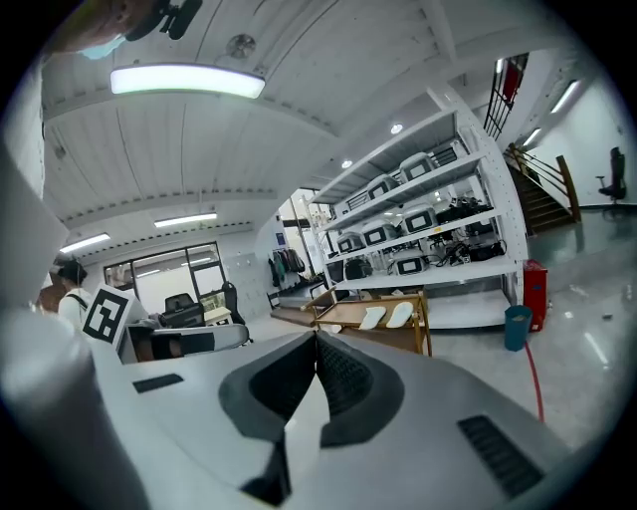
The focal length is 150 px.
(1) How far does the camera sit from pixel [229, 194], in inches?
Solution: 101.7 inches.
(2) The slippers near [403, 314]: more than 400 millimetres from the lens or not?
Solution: Yep.
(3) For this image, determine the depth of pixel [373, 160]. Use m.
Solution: 1.329 metres.
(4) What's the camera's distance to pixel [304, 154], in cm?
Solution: 229.9 centimetres.
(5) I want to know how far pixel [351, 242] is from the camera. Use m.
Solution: 1.836 metres.
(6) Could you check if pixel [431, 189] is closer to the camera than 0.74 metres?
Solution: Nope.
